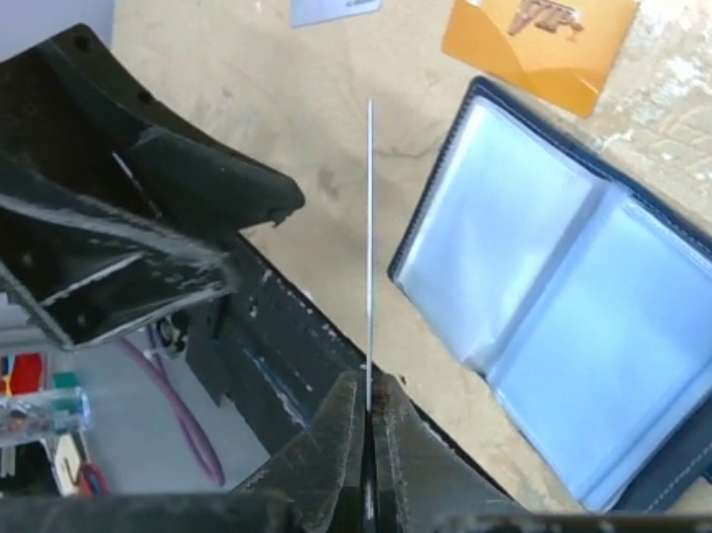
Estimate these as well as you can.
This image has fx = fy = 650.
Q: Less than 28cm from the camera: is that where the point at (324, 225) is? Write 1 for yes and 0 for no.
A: 0
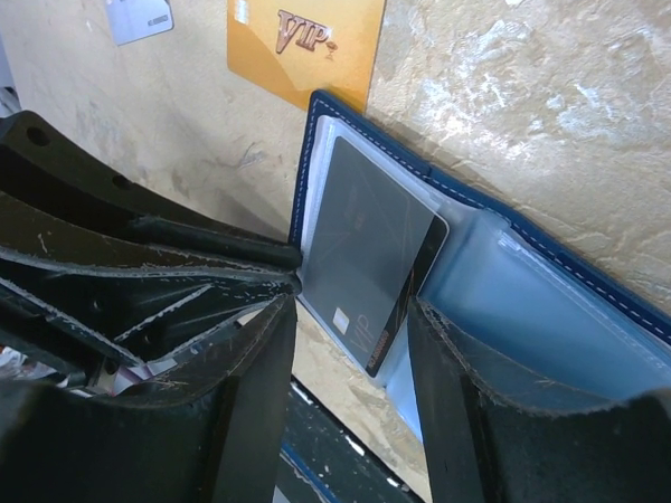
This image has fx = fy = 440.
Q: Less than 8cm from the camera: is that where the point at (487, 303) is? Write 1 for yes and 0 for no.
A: 0
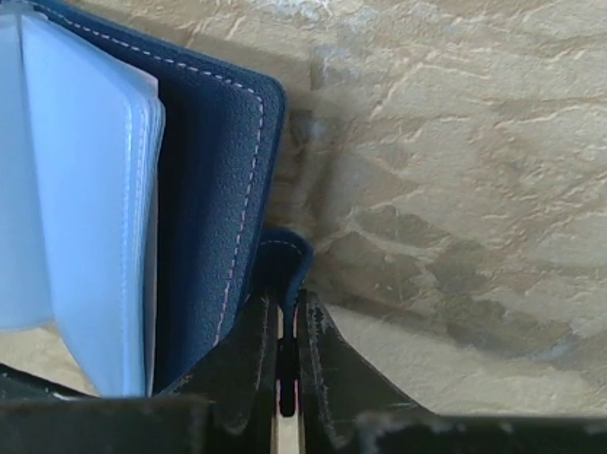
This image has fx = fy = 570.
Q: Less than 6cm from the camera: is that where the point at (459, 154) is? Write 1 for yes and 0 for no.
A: 0
